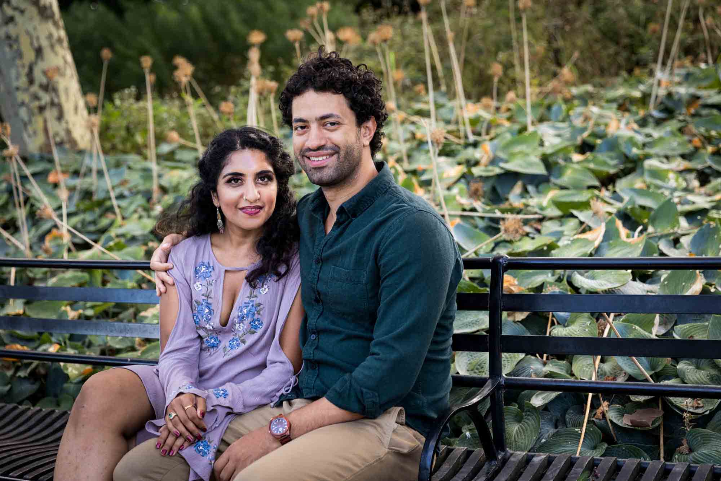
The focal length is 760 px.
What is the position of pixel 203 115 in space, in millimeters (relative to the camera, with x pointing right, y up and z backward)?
(-1448, 1157, -7047)

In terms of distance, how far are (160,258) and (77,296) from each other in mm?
767

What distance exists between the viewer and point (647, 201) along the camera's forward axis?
3824 mm

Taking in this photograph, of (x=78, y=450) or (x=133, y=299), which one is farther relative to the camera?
(x=133, y=299)

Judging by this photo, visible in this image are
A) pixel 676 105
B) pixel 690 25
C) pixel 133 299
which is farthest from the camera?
pixel 690 25

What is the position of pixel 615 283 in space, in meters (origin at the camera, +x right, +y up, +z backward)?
(0.96, -0.16, -2.88)

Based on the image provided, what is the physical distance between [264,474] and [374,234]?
27.5 inches

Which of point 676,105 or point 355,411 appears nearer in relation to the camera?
point 355,411

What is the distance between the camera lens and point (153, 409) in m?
2.39

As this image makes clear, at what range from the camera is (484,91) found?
714cm

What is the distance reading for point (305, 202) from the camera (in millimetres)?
2490

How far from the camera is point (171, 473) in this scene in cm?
218

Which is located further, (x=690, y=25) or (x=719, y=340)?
(x=690, y=25)

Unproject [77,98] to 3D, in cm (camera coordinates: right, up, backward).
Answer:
(-242, 122, -652)

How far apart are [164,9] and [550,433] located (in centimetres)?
1121

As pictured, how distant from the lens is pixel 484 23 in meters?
7.48

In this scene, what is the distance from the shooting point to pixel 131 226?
4.84 meters

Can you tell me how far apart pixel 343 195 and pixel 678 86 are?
420 centimetres

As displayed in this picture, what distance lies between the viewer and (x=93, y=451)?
222cm

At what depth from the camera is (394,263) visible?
6.64 feet

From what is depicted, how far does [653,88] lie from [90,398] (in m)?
4.85

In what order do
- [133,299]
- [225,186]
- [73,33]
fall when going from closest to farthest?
[225,186] < [133,299] < [73,33]

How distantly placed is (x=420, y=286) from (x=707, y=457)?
1.22 meters
